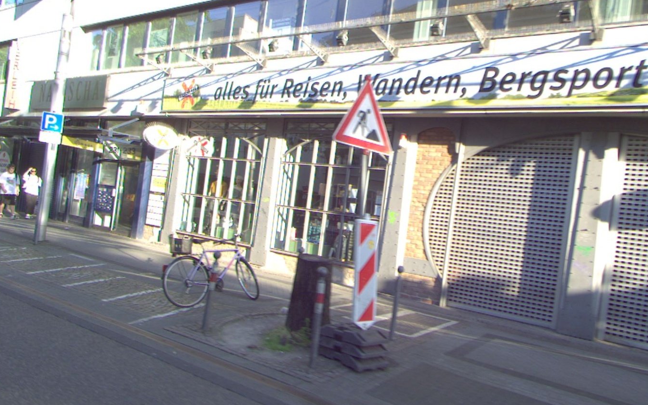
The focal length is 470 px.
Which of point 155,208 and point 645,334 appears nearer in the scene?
point 645,334

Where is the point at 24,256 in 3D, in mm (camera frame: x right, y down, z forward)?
(-5915, 1059, 10050)

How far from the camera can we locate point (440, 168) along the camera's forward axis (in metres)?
9.41

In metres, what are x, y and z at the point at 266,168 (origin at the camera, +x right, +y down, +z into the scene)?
(-1.42, -0.82, 12.28)

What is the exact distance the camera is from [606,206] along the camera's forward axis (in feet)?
24.5

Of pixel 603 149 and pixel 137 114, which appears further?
pixel 137 114

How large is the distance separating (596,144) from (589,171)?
463 millimetres

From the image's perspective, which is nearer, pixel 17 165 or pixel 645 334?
pixel 645 334

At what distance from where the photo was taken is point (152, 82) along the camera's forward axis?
1467 cm

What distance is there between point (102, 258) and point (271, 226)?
148 inches

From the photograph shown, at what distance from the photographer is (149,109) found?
14.7m

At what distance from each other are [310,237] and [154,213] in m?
4.95

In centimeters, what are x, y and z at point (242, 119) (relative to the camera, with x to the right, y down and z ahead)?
(-212, -211, 1291)

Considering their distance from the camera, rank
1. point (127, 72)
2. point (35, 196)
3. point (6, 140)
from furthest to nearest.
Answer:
1. point (6, 140)
2. point (35, 196)
3. point (127, 72)

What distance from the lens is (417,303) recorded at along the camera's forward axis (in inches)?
359

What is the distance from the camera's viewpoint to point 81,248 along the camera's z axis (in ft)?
39.1

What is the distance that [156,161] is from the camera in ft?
49.6

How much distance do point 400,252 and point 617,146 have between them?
441 cm

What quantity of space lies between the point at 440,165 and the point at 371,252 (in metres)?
4.98

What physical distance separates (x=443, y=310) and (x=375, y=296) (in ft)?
13.6

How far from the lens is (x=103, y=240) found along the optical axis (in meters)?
14.2

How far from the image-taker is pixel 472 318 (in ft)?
27.1

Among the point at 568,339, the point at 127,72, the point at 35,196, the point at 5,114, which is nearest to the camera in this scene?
the point at 568,339
